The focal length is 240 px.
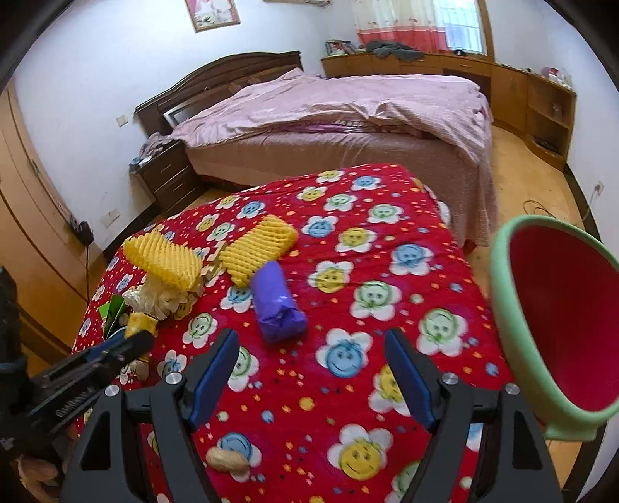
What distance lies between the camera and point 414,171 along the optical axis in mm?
648

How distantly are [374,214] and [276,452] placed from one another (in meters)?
0.243

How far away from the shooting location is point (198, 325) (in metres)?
0.208

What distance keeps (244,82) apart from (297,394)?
8.671 feet

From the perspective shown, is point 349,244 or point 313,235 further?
point 313,235

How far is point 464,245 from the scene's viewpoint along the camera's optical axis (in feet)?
2.322

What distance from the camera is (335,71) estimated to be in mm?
2456

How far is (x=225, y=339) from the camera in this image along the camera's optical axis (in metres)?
0.101

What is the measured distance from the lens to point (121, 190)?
4.709 feet

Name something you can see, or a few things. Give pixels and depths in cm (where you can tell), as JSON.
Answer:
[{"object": "green-rimmed red bin", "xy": [553, 332]}, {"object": "purple wrapped packet", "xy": [276, 303], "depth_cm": 17.1}, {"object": "peanut", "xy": [228, 460], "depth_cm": 11.3}]

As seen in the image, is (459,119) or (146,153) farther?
(146,153)

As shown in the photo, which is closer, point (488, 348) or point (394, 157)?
point (488, 348)

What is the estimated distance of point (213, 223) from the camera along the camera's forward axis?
0.322 meters

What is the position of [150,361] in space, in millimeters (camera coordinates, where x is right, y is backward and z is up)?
(-164, -190, -95)

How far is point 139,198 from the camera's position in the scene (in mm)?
1595

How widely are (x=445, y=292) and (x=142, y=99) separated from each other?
7.627 feet

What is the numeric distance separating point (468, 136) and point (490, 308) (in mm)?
621

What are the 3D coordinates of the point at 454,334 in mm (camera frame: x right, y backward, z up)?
(104, -144, -47)
